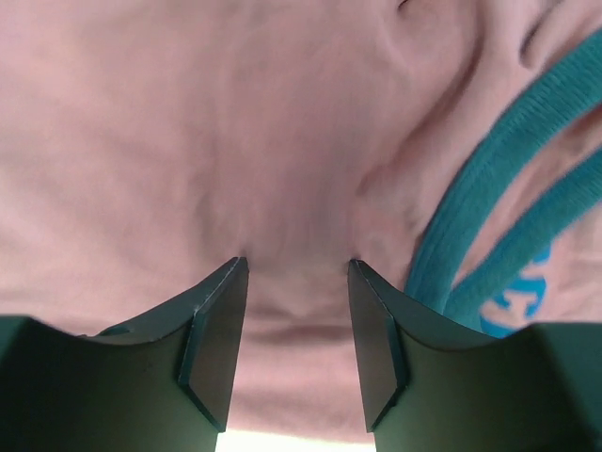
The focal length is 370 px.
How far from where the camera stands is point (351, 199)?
142mm

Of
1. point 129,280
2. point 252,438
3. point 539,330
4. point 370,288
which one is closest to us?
point 539,330

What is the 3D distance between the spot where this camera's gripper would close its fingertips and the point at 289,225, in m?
0.018

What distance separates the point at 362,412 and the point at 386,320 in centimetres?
12.1

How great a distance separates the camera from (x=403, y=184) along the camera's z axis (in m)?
0.135

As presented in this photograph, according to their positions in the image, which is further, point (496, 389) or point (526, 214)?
point (526, 214)

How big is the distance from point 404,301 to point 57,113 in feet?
0.449

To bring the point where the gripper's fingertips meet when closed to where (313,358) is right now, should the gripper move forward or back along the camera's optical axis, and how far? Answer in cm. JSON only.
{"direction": "forward", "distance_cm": 2.3}

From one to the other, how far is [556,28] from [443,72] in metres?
0.037

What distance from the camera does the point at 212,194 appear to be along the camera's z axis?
14.5cm

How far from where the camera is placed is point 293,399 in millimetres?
180

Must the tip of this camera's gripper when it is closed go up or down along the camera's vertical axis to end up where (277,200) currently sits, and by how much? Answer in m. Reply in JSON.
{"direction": "up", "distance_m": 0.028}

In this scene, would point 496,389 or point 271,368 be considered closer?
point 496,389

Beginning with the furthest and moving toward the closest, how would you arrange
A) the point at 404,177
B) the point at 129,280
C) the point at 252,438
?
the point at 252,438, the point at 129,280, the point at 404,177

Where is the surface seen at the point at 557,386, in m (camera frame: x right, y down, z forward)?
(0.024, 0.015, 0.034)

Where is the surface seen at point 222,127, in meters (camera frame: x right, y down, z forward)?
(-0.029, -0.036, 0.136)

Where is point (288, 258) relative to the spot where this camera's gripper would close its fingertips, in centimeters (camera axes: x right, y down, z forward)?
(-0.3, -0.5, 0.1)

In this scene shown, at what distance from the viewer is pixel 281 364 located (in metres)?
0.174

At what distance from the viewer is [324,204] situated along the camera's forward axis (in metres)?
0.143

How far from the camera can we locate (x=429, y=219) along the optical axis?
0.143m

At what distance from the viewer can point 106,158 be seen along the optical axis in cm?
14.0

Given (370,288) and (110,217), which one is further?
(110,217)

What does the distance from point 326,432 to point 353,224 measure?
0.111 m

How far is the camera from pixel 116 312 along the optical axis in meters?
0.162

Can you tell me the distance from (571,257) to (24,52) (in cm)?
22.2

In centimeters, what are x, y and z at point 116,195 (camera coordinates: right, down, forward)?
(-7.4, -1.2, 14.5)

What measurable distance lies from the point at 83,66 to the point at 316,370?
0.517 ft
